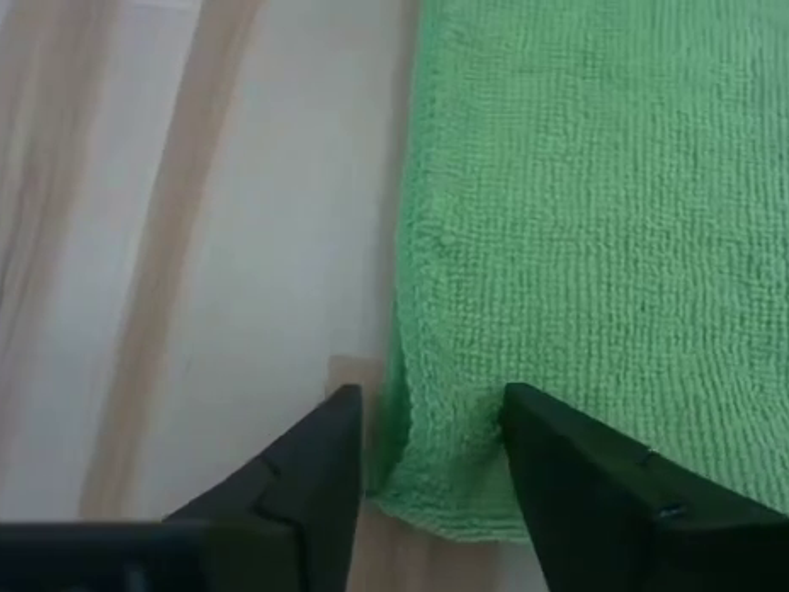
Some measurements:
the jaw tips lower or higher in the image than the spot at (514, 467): higher
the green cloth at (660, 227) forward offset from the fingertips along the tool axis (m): 0.025
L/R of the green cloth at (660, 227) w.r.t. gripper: right
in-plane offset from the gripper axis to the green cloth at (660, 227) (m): right: 0.051, then up: 0.030
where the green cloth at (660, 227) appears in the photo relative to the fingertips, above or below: above
